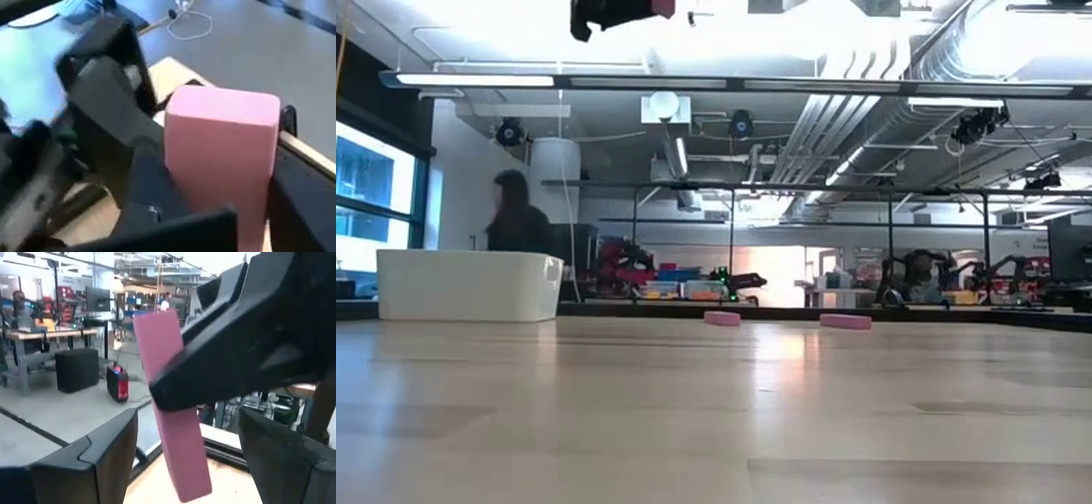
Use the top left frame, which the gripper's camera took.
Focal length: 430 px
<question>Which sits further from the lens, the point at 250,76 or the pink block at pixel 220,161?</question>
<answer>That's the point at 250,76.</answer>
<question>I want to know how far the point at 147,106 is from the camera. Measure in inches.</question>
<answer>Estimated at 8.3 inches.</answer>
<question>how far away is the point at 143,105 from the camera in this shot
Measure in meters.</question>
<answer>I'd say 0.208 meters.</answer>
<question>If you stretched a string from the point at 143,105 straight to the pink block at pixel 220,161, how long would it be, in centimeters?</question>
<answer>Just about 11.5 centimeters.</answer>
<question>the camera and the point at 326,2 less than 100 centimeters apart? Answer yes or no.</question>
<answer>no</answer>
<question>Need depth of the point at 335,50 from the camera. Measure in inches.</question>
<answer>Roughly 79.5 inches from the viewpoint.</answer>
